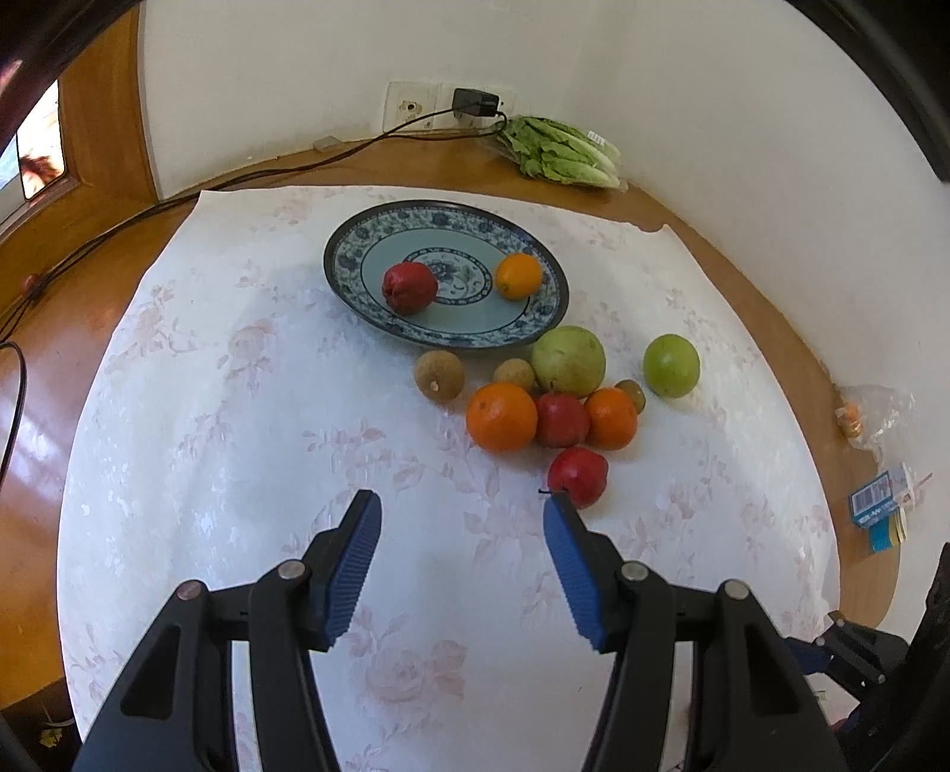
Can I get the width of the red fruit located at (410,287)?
roughly 3.3cm

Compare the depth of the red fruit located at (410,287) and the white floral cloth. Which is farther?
The red fruit, it's more distant.

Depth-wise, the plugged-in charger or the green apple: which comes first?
It looks like the green apple is nearer.

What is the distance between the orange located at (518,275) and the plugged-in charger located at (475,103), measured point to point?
Approximately 38.1cm.

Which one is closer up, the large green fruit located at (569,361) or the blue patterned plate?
That would be the large green fruit.

